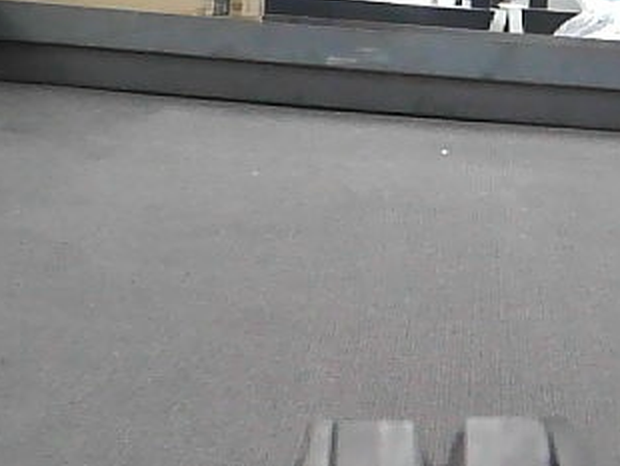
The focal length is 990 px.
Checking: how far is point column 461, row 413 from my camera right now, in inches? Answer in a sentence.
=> The estimated depth of point column 461, row 413 from the camera is 17.0 inches.
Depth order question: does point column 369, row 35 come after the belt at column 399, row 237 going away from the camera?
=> yes
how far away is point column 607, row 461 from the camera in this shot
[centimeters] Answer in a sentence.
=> Along the camera's viewing axis, point column 607, row 461 is 39.7 centimeters out.
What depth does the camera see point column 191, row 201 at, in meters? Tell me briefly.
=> The depth of point column 191, row 201 is 0.684 meters.
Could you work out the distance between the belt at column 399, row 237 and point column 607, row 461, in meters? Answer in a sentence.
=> A straight line from the belt at column 399, row 237 to point column 607, row 461 would be 0.256 meters long.
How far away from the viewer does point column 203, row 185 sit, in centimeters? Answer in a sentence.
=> The z-distance from the camera to point column 203, row 185 is 71.6 centimeters.
